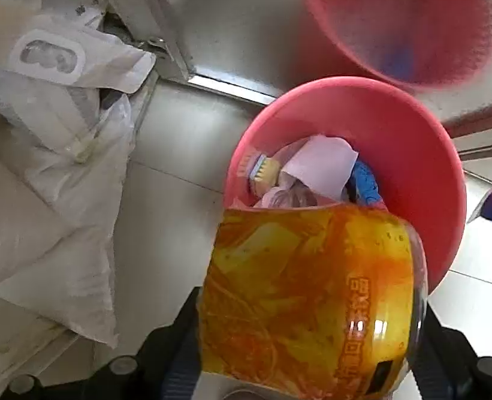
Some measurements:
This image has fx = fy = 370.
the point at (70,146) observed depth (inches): 12.5
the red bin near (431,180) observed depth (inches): 11.4
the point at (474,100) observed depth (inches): 9.6
